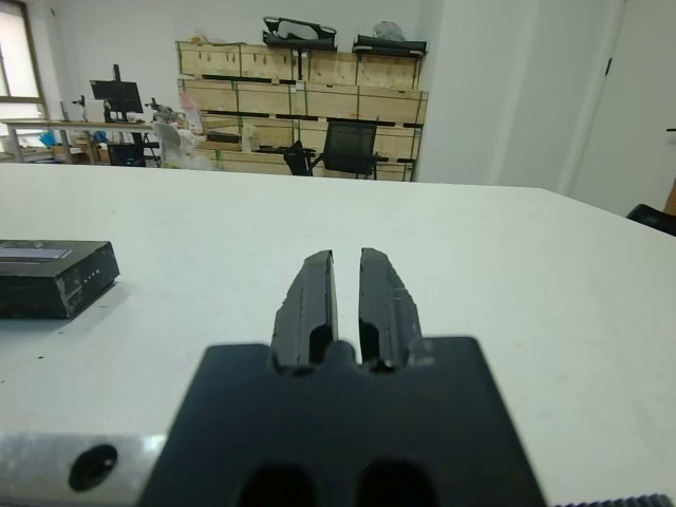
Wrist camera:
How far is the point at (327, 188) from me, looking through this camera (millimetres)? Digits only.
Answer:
616
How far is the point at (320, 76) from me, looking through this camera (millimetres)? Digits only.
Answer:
2725
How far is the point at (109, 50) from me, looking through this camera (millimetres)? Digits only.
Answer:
3147
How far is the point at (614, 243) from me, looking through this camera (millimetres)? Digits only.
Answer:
383
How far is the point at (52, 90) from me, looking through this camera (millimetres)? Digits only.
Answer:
3349
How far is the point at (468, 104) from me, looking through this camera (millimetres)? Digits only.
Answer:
2550
